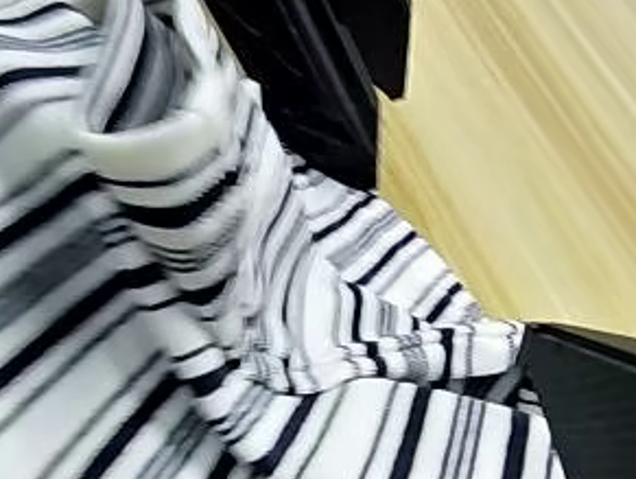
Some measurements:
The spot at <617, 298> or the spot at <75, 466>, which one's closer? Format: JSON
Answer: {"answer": "spot at <75, 466>"}
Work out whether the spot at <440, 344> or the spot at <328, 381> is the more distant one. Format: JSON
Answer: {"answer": "spot at <440, 344>"}
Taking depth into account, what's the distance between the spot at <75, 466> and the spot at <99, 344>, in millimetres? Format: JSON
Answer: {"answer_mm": 28}
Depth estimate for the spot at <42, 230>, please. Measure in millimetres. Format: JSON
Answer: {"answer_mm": 145}
